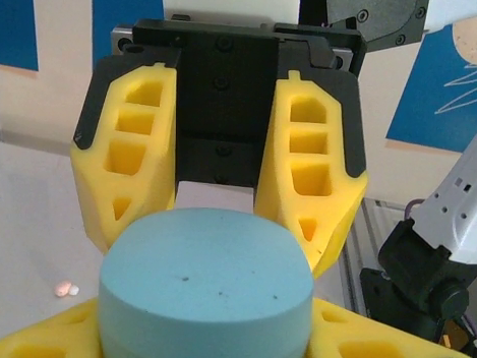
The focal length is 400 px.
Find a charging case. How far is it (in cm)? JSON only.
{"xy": [205, 305], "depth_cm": 6.2}
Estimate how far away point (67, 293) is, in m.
0.47
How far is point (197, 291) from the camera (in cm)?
6.6
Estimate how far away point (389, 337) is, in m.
0.07
